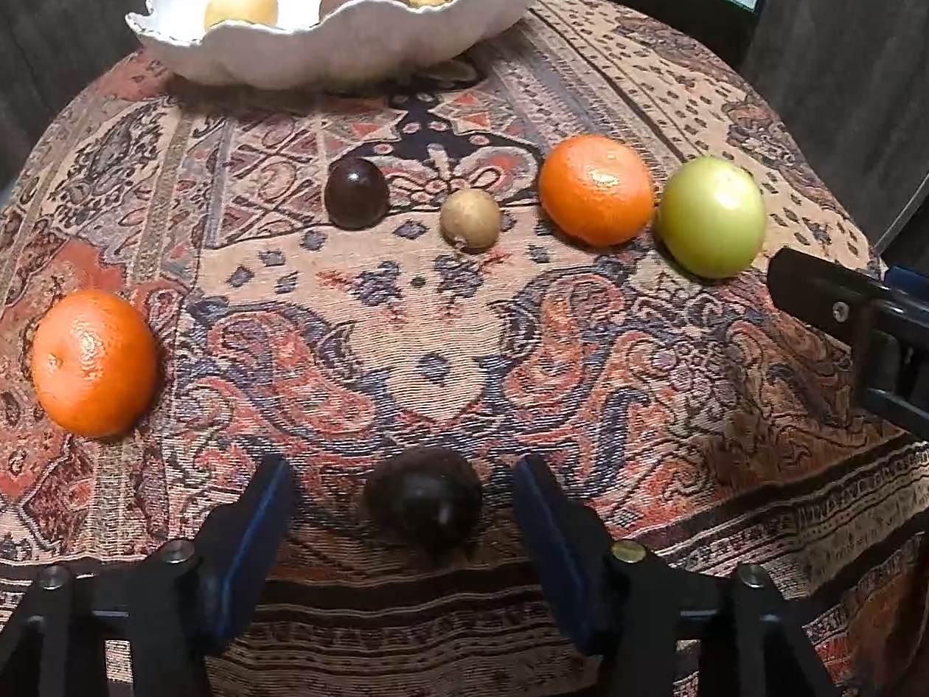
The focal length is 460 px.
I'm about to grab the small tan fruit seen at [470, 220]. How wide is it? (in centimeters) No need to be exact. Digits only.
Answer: 2
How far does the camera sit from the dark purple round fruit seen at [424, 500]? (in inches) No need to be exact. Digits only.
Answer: 4
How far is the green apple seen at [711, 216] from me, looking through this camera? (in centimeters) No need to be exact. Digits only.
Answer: 13
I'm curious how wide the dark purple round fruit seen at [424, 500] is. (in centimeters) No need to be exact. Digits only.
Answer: 3
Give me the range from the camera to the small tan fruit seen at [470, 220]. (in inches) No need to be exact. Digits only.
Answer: 6
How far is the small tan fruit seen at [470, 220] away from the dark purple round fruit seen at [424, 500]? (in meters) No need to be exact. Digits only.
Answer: 0.10
